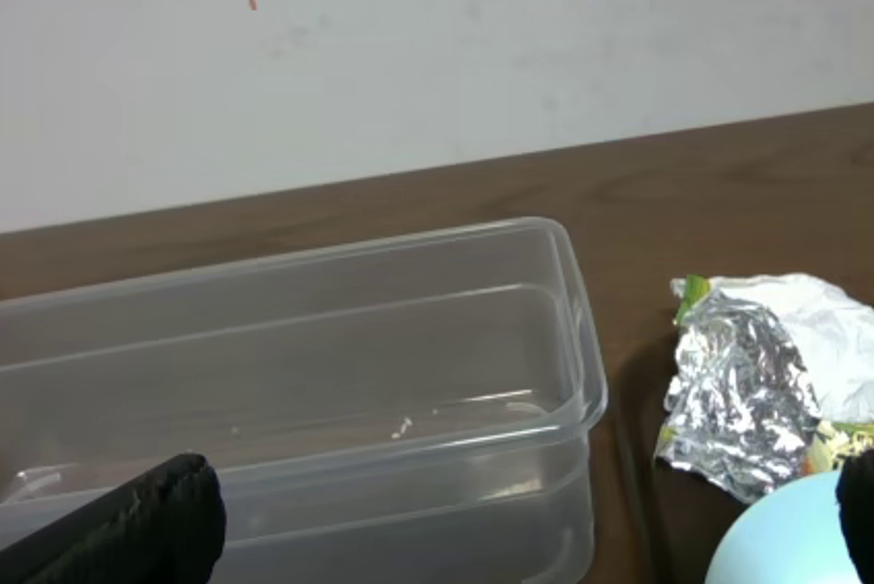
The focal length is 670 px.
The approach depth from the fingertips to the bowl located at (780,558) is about 8.4 centimeters.
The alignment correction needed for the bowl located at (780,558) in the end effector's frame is 8.5 centimeters to the right and 11.7 centimeters down.
